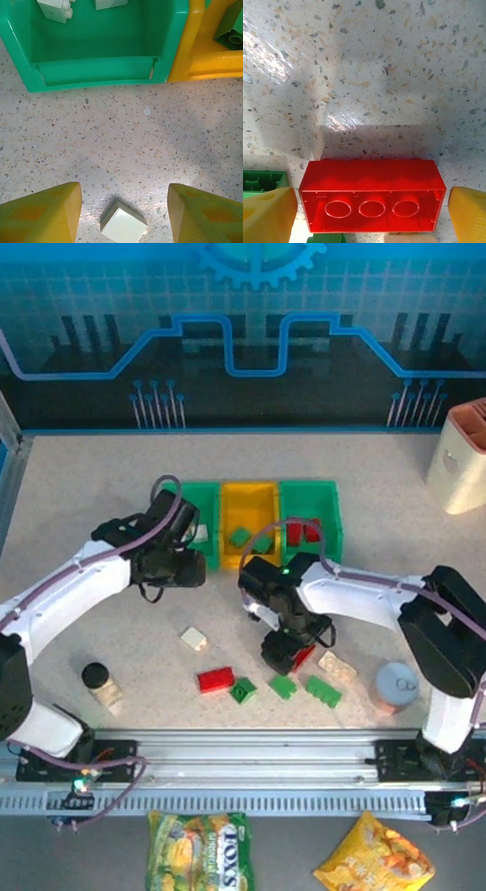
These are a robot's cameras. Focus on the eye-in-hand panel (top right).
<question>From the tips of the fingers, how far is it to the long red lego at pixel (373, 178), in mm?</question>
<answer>10</answer>
